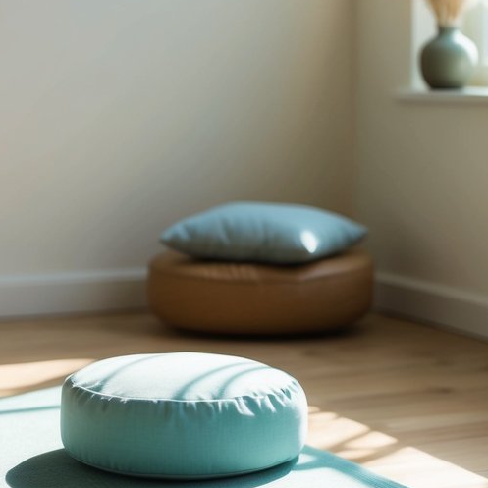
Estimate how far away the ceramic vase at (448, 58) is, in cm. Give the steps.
Endpoints: (448, 26), (448, 90)
Physical size ≈ 21.1 cm
Size in the image = 90 - 26 = 64 px
Focal length ≈ 1360 px
Depth = focal length · physical size / size in the image = 1360 · 21.1 / 64 = 448.4 cm
